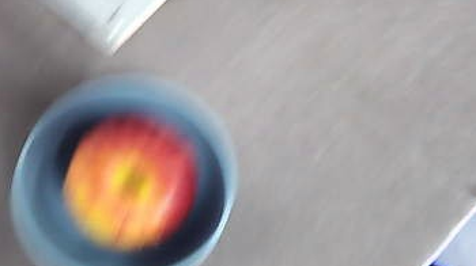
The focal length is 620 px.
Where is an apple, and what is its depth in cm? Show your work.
Pixel: (131, 174)
Endpoints: (109, 248), (153, 118)
Apparent size = √((153 - 109)² + (248 - 118)²) = 137 px
Physical size ≈ 7.8 cm
Depth = focal length × physical size / apparent size = 620 × 7.8 / 137 = 35.3 cm
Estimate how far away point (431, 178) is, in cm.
39.2
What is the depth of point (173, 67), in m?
0.420
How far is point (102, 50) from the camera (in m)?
0.425
